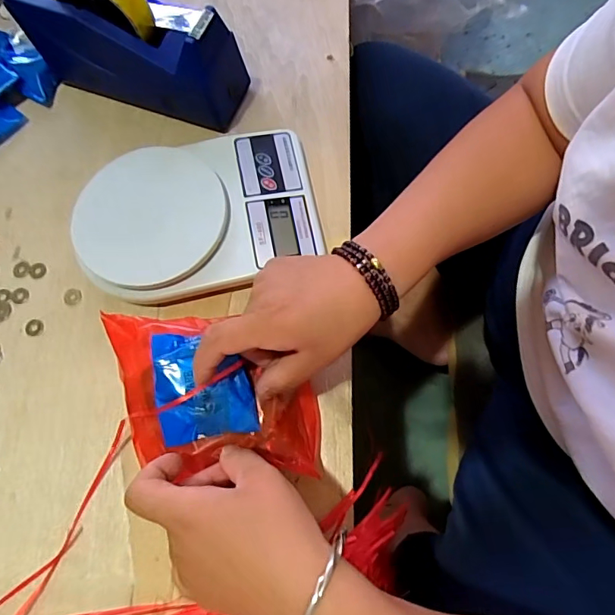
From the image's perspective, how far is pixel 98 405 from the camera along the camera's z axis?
1.304 feet

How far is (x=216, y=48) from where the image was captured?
0.403 meters

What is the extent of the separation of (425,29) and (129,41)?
412mm

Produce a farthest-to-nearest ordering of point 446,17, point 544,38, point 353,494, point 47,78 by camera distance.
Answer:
point 544,38
point 446,17
point 47,78
point 353,494

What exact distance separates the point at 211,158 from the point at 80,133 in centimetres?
16.0

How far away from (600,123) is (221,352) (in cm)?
25.5

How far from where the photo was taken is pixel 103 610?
0.352 meters

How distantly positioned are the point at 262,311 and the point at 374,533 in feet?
0.671

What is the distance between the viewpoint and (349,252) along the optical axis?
1.021 feet

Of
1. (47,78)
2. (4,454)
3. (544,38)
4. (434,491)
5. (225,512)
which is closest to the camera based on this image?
(225,512)

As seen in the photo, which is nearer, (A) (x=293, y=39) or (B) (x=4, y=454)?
(B) (x=4, y=454)

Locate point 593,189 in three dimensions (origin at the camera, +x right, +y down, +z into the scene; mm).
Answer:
(159, -65, 240)

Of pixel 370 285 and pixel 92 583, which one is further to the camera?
pixel 92 583

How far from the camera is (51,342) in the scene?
41.9 centimetres

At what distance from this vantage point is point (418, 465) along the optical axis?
2.394ft

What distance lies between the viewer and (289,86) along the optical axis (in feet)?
1.584

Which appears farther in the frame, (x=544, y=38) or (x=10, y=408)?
(x=544, y=38)

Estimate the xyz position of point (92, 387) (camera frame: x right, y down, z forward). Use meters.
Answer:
(-0.183, 0.069, 0.403)

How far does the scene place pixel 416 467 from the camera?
730mm

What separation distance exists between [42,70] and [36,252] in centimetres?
20.0

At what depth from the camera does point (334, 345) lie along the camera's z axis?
0.983 ft

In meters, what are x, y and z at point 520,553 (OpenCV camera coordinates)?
(0.161, 0.186, 0.335)

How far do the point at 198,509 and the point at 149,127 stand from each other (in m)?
0.394
